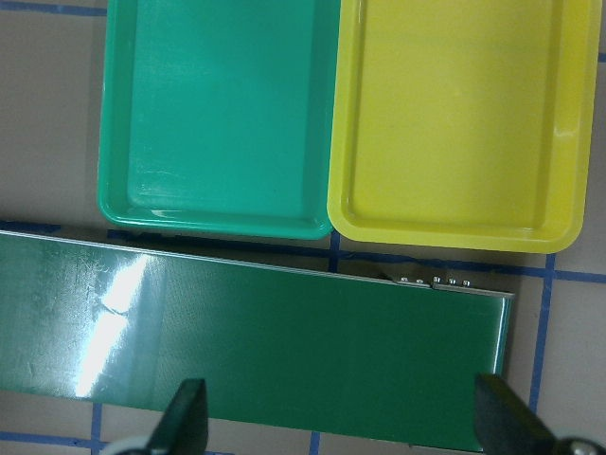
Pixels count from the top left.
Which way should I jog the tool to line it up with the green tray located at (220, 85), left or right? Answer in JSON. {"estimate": "left"}
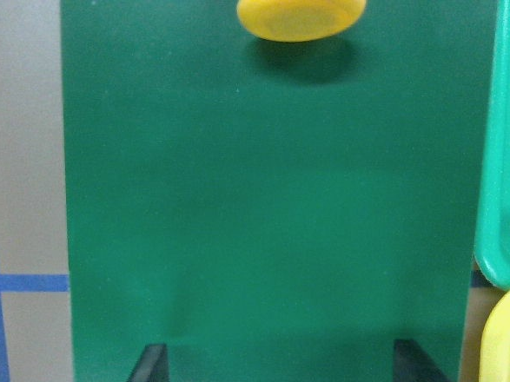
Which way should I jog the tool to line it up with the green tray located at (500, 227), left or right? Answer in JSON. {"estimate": "right"}
